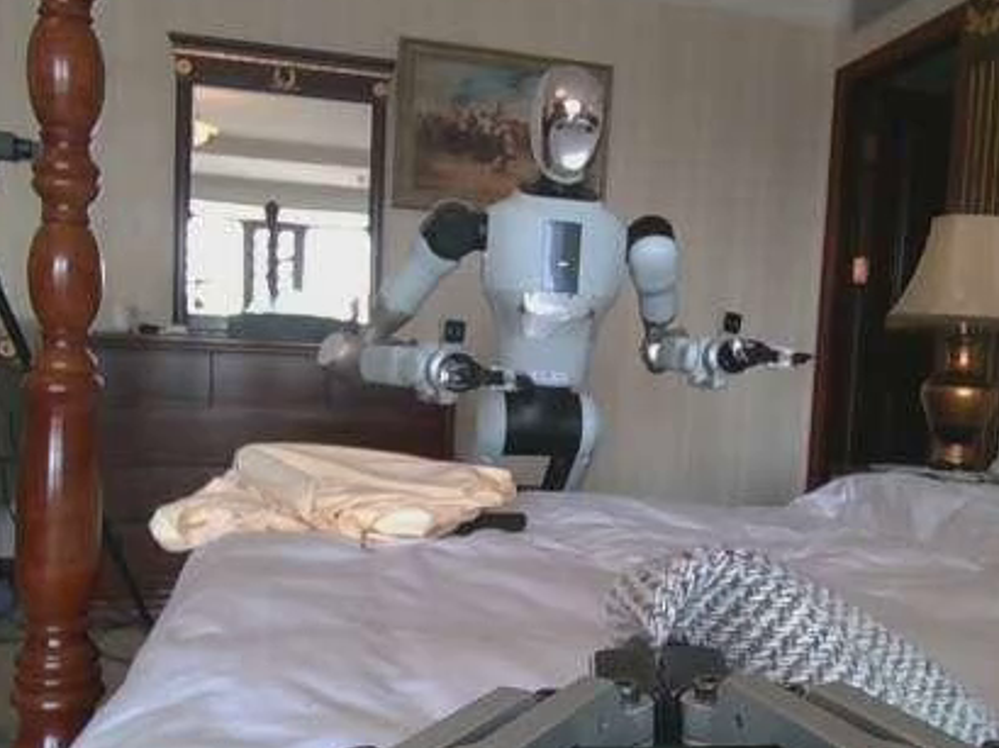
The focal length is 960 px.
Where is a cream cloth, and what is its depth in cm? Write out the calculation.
Location: (359, 493)
Opposite edges: (182, 498), (513, 485)
Size in pixels = sqrt((513 - 182)^2 + (498 - 485)^2) = 331 px
True size ≈ 47.7 cm
Depth = focal length * true size / size in pixels = 960 * 47.7 / 331 = 138.3 cm
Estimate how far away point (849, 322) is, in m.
3.91
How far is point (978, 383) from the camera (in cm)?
269.6
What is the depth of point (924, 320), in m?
2.67
